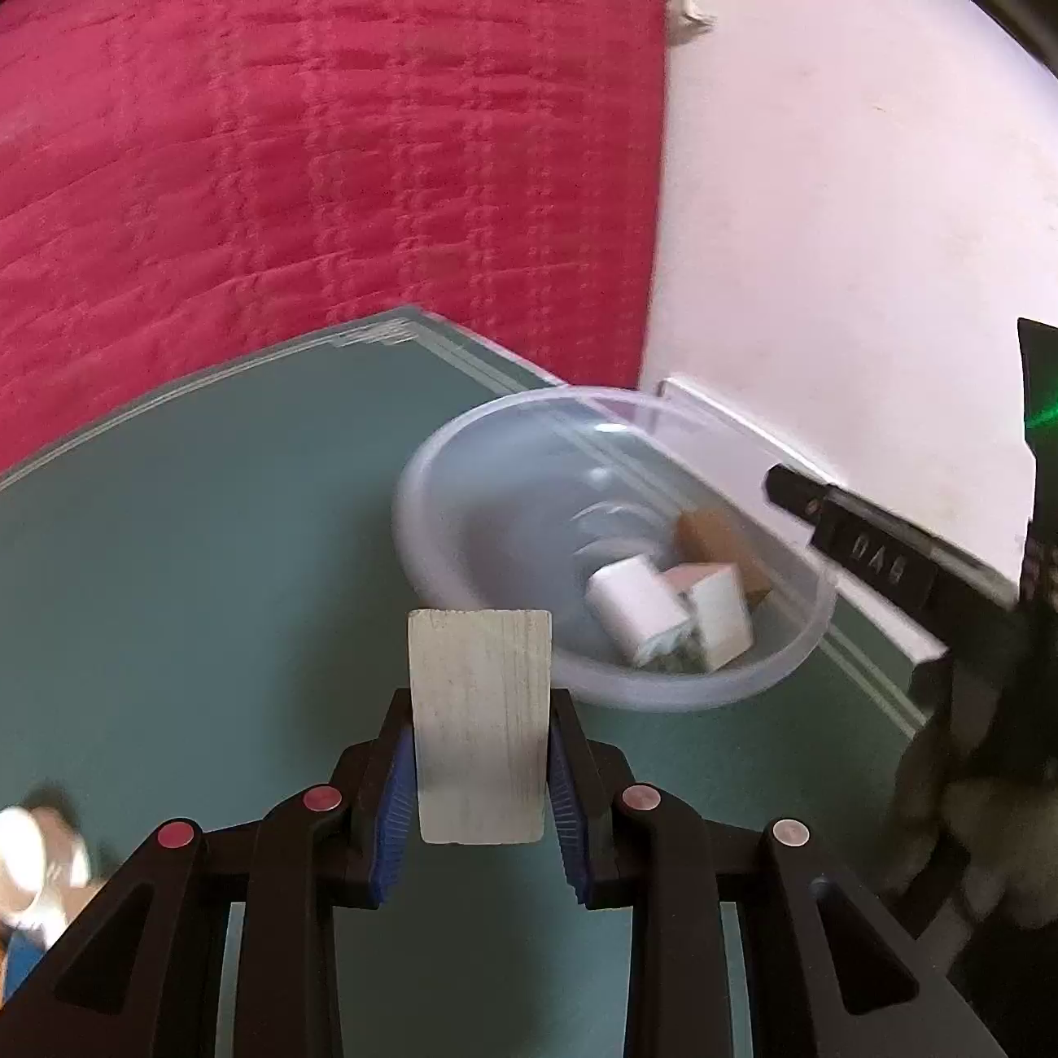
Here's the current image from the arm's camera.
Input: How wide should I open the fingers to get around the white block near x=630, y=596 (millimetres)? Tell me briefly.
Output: roughly 47 mm
